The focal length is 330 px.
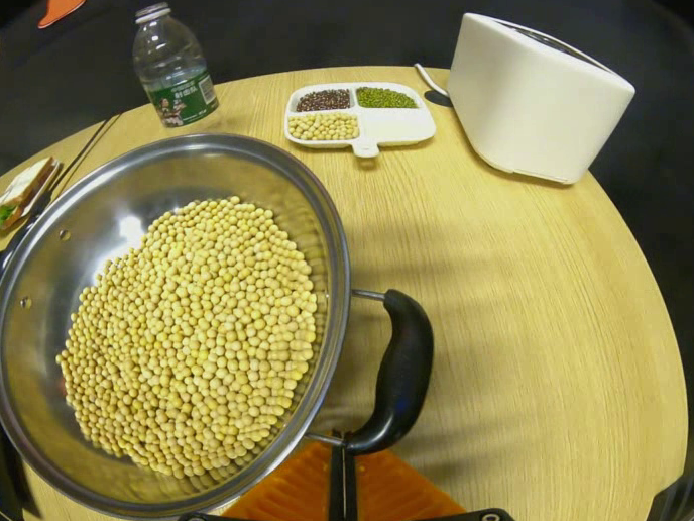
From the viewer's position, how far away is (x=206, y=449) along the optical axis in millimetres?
128

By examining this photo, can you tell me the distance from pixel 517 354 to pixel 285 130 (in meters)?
0.281

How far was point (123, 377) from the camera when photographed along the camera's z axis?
0.154 m

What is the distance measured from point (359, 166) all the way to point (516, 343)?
7.85 inches

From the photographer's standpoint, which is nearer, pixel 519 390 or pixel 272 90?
pixel 519 390

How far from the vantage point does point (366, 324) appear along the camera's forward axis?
0.186m

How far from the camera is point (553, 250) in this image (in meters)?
0.217

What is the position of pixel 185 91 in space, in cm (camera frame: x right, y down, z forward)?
(-13.1, -16.5, 21.1)

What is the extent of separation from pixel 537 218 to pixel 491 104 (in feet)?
0.374

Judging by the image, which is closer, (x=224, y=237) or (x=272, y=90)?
(x=224, y=237)

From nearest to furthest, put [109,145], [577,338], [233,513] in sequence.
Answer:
[233,513], [577,338], [109,145]

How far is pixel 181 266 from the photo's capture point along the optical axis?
0.198 metres

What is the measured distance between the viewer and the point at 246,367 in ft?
0.518

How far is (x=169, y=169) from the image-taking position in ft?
0.691

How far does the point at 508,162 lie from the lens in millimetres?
243

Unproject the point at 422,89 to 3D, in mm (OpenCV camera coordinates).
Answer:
(102, -267, 376)

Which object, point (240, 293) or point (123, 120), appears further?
point (123, 120)

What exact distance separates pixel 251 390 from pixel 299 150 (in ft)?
0.773

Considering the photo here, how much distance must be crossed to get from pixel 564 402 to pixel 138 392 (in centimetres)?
26.4

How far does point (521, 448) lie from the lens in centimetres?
13.6

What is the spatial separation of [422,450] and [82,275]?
0.278 m

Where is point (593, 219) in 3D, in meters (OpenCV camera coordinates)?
(0.231, -0.052, 0.238)

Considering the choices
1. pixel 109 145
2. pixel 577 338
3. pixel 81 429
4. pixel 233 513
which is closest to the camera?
pixel 233 513
